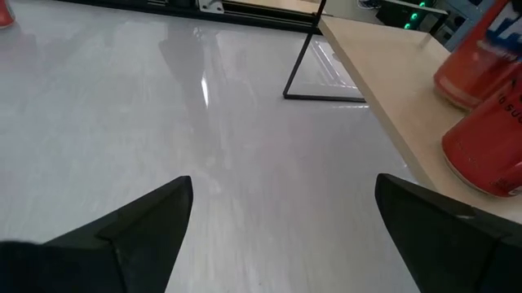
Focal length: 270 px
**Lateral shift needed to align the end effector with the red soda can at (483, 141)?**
About 15.1 cm right, I think.

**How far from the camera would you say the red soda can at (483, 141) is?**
The depth is 19.0 cm.

